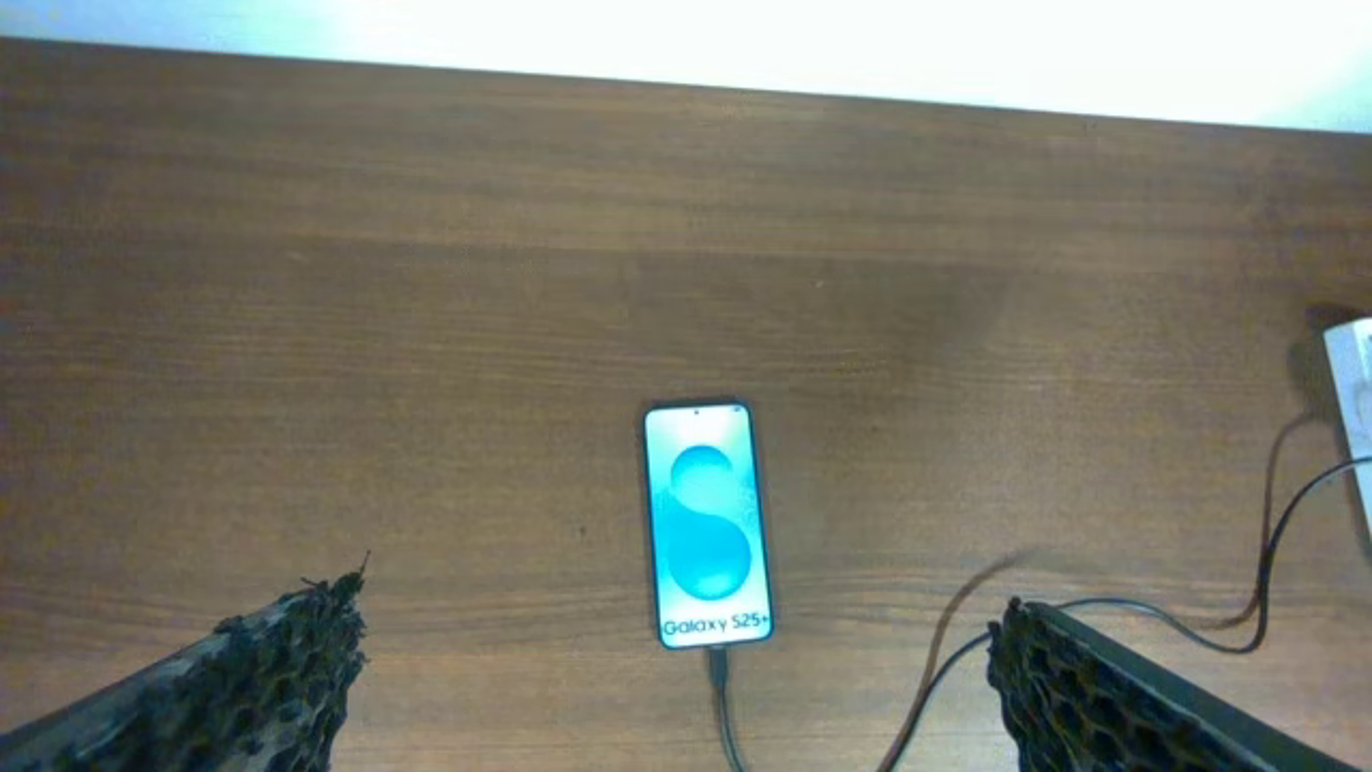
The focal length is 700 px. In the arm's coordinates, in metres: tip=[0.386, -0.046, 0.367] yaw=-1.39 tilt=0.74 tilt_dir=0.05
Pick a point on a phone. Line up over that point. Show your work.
Phone: pixel (712, 586)
Going straight down, the gripper lands at: (618, 597)
Gap right in the picture ≈ 0.061 m
Gap up in the picture ≈ 0.007 m
Picture right, in the arm's axes = (cos(yaw), sin(yaw)) = (cos(-1.39), sin(-1.39)) = (0.180, -0.984)
Picture up, in the arm's axes = (-sin(yaw), cos(yaw)) = (0.984, 0.180)
Move = gap right × picture right + gap up × picture up = 0.061 × (0.180, -0.984) + 0.007 × (0.984, 0.180) = (0.018, -0.059) m
New position = tip + move = (0.386, -0.046) + (0.018, -0.059) = (0.404, -0.105) m
Distance to move = √(0.018² + (-0.059)²) = 0.062 m
Lined up before the move (within 0.02 m)? 0.062 ≥ 0.02, so no
